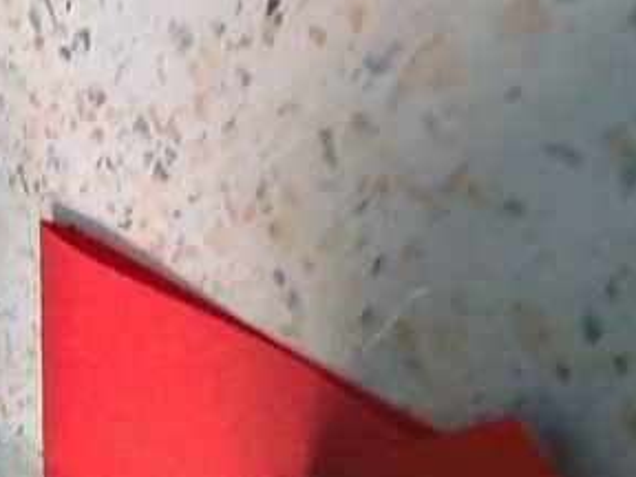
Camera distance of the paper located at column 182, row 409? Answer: 0.103 metres
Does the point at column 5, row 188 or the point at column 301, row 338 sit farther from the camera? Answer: the point at column 5, row 188
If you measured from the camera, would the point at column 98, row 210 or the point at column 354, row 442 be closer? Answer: the point at column 354, row 442
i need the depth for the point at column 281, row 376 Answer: 0.092 metres
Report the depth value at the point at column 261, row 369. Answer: 0.093 metres
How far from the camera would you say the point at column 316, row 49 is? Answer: 0.080 metres
